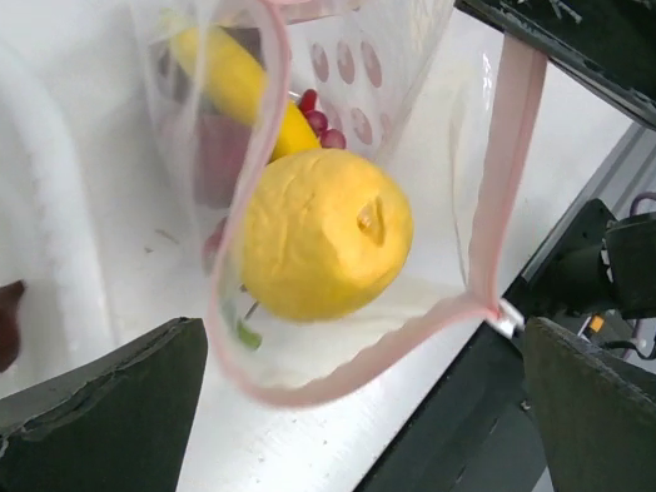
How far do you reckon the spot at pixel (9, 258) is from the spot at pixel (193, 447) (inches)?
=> 6.7 inches.
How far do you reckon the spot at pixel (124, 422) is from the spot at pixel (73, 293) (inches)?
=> 6.1 inches.
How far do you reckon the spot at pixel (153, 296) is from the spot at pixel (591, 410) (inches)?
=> 13.2 inches.
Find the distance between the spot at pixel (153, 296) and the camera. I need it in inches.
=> 15.3 inches.
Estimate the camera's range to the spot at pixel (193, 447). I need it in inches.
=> 14.9 inches.
